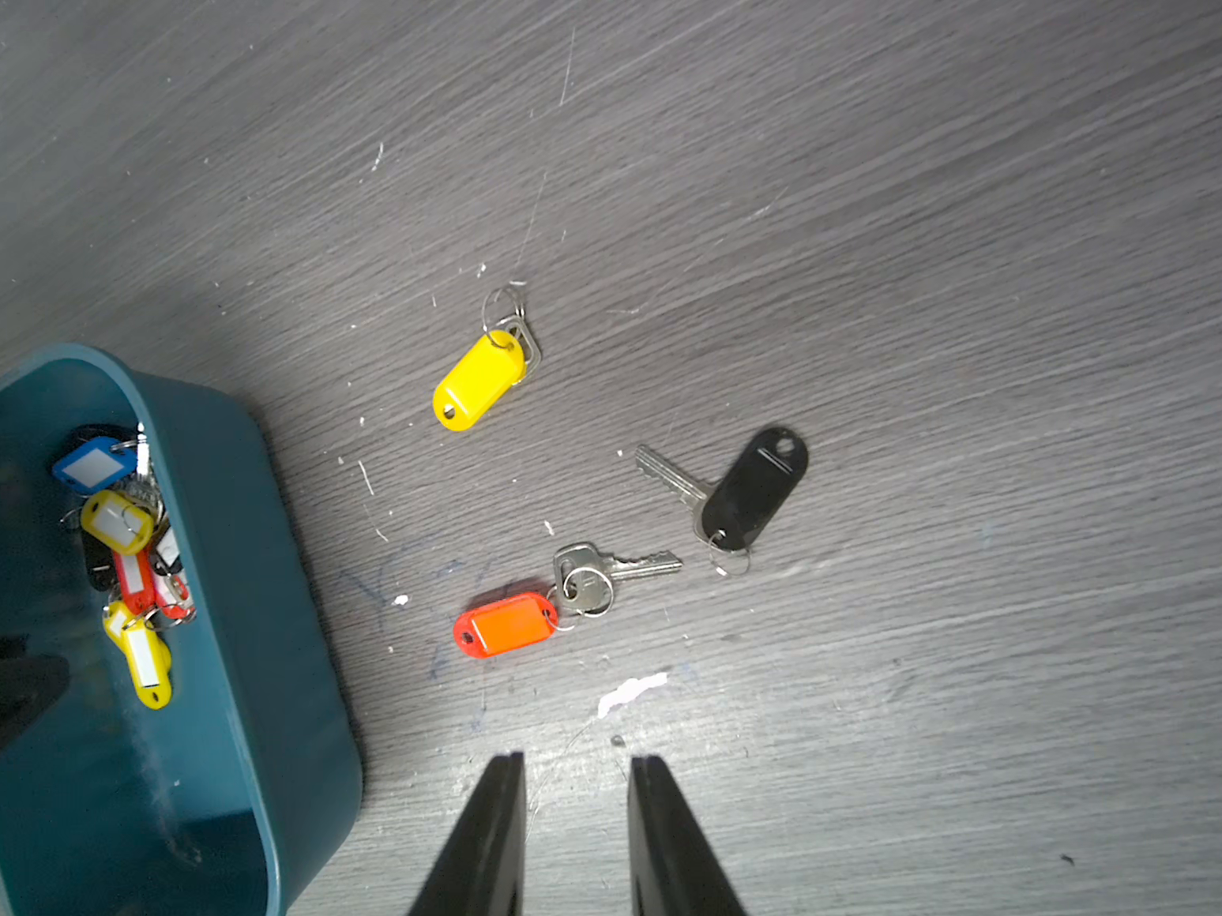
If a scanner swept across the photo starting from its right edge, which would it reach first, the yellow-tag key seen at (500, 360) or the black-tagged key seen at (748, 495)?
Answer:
the black-tagged key
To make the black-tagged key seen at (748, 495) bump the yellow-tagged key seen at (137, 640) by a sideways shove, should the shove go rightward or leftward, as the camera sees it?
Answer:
leftward
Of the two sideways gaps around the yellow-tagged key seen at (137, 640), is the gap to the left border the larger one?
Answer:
no
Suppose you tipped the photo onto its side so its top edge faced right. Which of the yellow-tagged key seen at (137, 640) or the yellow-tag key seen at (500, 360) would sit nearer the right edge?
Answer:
the yellow-tag key
